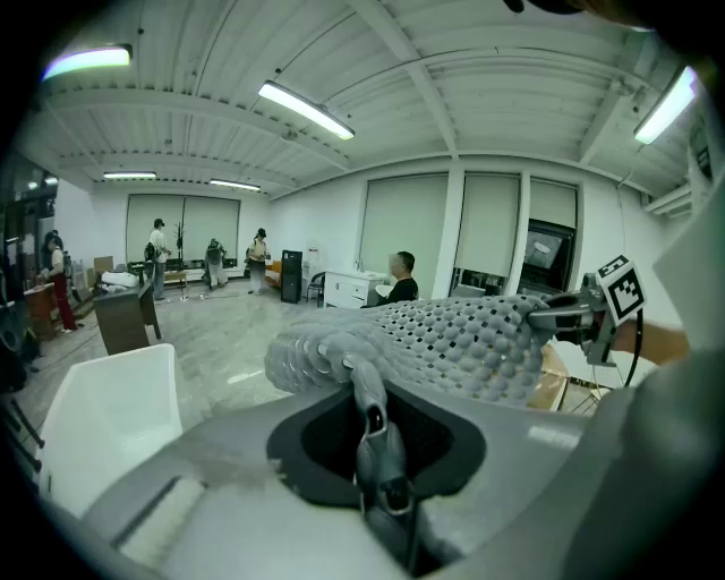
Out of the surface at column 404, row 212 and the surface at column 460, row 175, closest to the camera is the surface at column 460, row 175.
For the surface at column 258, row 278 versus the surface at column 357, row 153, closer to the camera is the surface at column 357, row 153.
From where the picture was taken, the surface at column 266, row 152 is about 2.34 m away.
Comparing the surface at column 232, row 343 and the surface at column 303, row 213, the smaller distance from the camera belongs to the surface at column 232, row 343.
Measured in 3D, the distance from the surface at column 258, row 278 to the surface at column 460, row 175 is 4.09 m.
